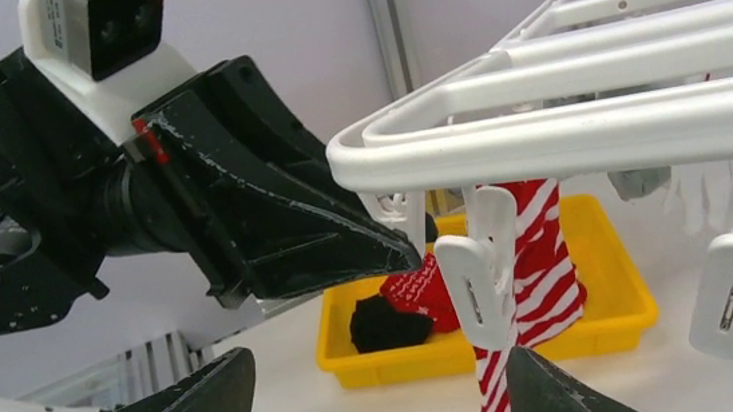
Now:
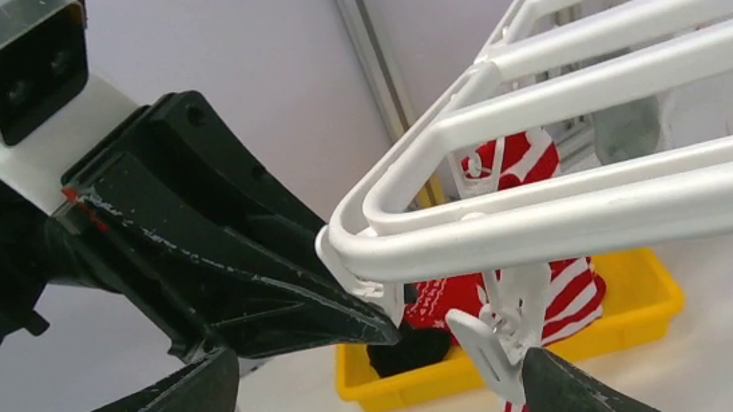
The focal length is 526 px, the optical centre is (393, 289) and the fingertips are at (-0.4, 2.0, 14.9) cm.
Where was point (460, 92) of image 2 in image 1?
[470, 70]
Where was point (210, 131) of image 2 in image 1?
[258, 88]
